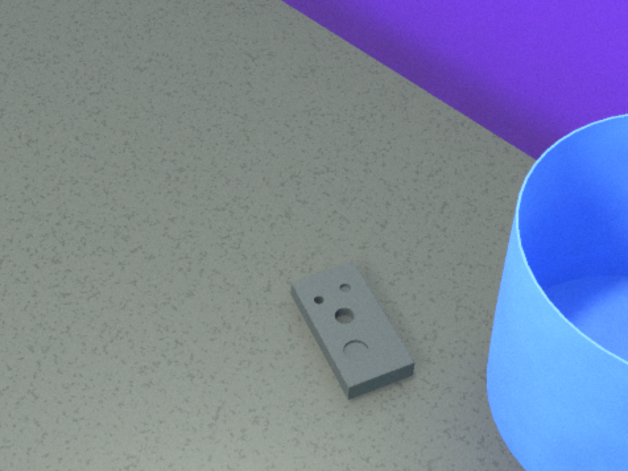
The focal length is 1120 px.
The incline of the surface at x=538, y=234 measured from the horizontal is 89°.
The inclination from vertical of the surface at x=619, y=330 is 90°.
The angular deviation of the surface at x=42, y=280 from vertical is 90°.
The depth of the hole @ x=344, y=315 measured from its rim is 0.4in.
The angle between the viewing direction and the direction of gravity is 40°.
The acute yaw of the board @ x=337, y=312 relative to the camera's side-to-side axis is 66°.
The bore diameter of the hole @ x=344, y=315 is 0.7in.
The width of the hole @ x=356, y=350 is 0.9in.
